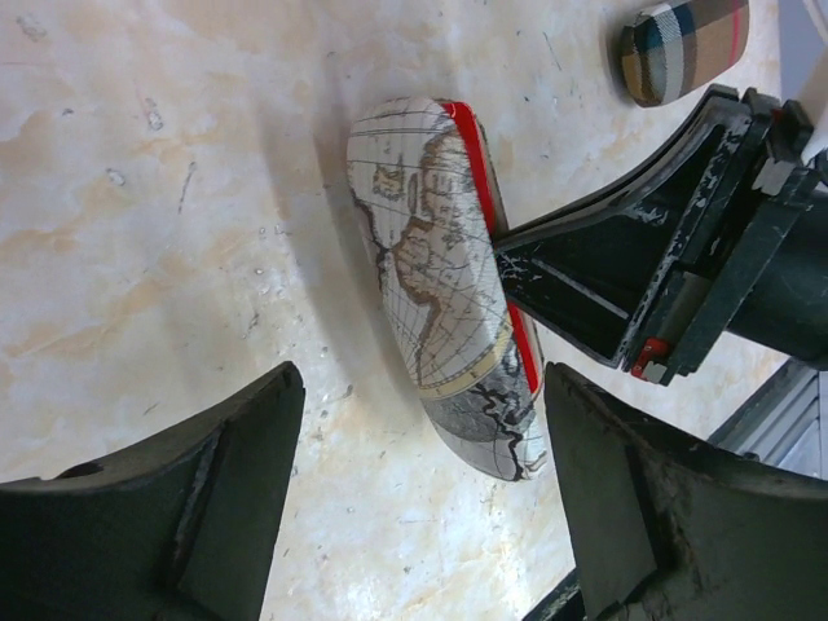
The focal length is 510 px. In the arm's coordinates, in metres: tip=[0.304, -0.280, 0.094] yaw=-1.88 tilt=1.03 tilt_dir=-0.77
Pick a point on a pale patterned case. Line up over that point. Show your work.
Pale patterned case: at (409, 171)
Where the gripper would land: (310, 357)
Offset right in the image ~ 0.014 m
Offset up in the image ~ 0.069 m
Image right, in the arm's axes = (cos(yaw), sin(yaw)) = (cos(-1.88), sin(-1.88)) = (-0.304, -0.953)
Image up, in the arm's axes = (-sin(yaw), cos(yaw)) = (0.953, -0.304)
Move = offset right * image right + offset up * image up = 0.014 * (-0.304, -0.953) + 0.069 * (0.953, -0.304) = (0.062, -0.034) m
New position = tip + move = (0.304, -0.280) + (0.062, -0.034) = (0.366, -0.314) m
Length of the move = sqrt(0.062**2 + (-0.034)**2) = 0.071 m
Lined up before moving (within 0.02 m)? 0.071 >= 0.02, so no
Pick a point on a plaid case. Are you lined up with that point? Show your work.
Plaid case: at (679, 44)
Where the gripper would land: (310, 357)
Offset right in the image ~ 0.228 m
Offset up in the image ~ 0.188 m
Image right, in the arm's axes = (cos(yaw), sin(yaw)) = (cos(-1.88), sin(-1.88)) = (-0.304, -0.953)
Image up, in the arm's axes = (-sin(yaw), cos(yaw)) = (0.953, -0.304)
Move = offset right * image right + offset up * image up = 0.228 * (-0.304, -0.953) + 0.188 * (0.953, -0.304) = (0.110, -0.274) m
New position = tip + move = (0.304, -0.280) + (0.110, -0.274) = (0.414, -0.554) m
Length of the move = sqrt(0.110**2 + (-0.274)**2) = 0.295 m
Lined up (within 0.02 m)? 0.295 >= 0.02, so no
